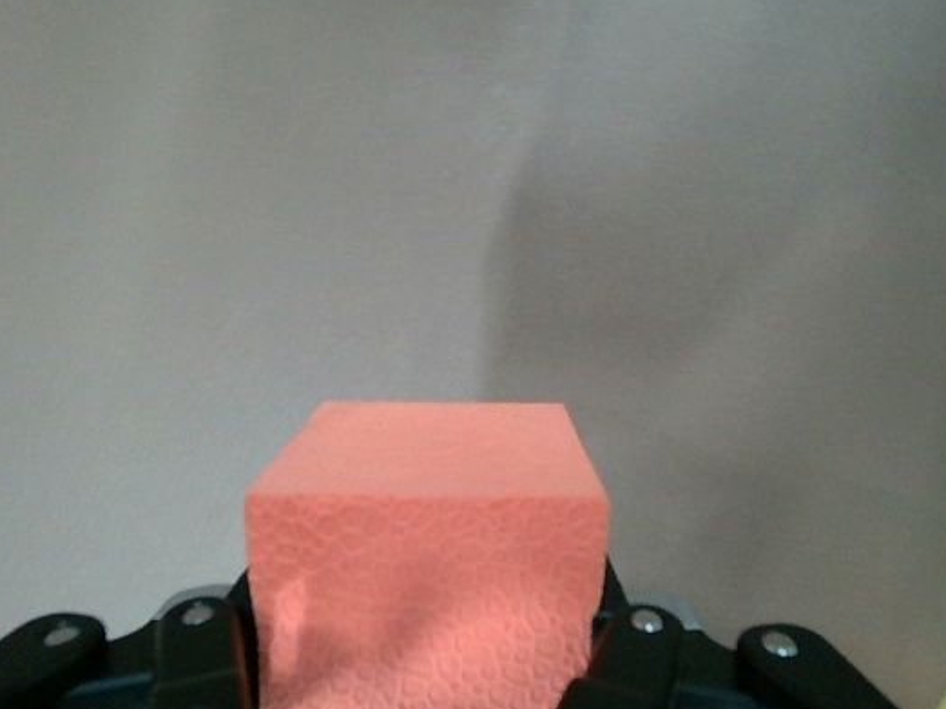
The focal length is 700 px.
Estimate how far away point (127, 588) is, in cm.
27.8
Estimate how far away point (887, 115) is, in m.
0.229
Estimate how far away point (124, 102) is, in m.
0.257
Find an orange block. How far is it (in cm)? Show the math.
Location: (426, 537)
Edges: (249, 569), (602, 569)
Size in pixels = 602 − 249 = 353 px
Actual size ≈ 5.8 cm
Distance = focal length × actual size / size in pixels = 700 × 5.8 / 353 = 11.5 cm
